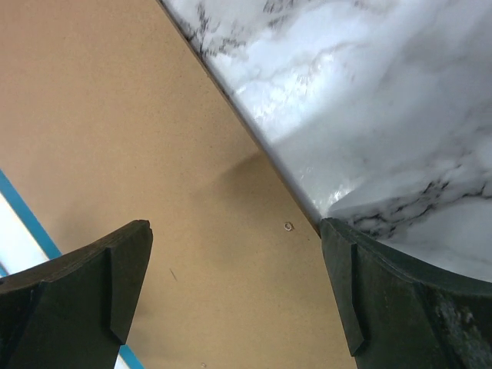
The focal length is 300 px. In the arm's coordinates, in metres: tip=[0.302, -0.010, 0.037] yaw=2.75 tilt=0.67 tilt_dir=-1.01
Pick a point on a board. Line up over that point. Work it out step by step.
Board: at (354, 108)
Where the gripper would land: (258, 205)
Gap right in the image ~ 0.042 m
Gap up in the image ~ 0.058 m
Image right, in the arm's axes = (cos(yaw), sin(yaw)) = (cos(2.75), sin(2.75)) = (-0.924, 0.382)
Image up, in the arm's axes = (-sin(yaw), cos(yaw)) = (-0.382, -0.924)
Move = gap right * image right + gap up * image up = 0.042 * (-0.924, 0.382) + 0.058 * (-0.382, -0.924) = (-0.061, -0.038) m
Target = tip + move = (0.302, -0.010) + (-0.061, -0.038) = (0.241, -0.048) m
Distance to move = sqrt((-0.061)**2 + (-0.038)**2) = 0.072 m
Already lined up (within 0.02 m)? 0.072 >= 0.02, so no
